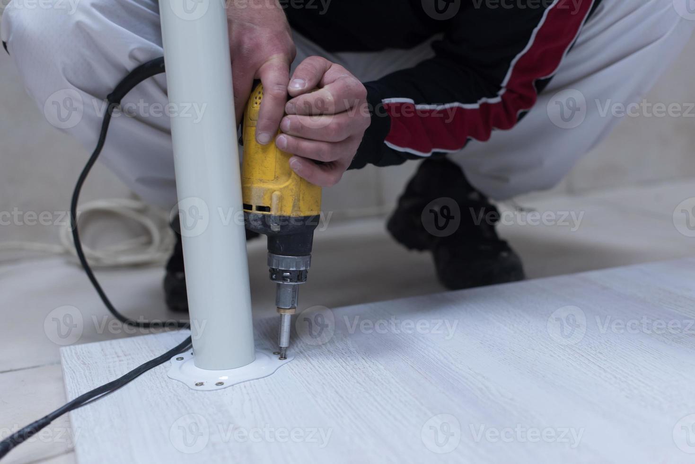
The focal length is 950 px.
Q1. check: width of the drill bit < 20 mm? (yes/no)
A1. yes

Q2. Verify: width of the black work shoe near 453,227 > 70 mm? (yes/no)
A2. yes

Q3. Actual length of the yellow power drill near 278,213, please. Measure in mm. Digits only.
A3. 241

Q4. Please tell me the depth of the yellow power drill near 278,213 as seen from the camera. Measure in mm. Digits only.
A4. 828

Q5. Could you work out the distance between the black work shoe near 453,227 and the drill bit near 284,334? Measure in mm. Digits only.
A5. 443

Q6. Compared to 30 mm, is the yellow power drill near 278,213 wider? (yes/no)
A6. yes

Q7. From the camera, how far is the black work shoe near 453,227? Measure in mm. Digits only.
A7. 1267

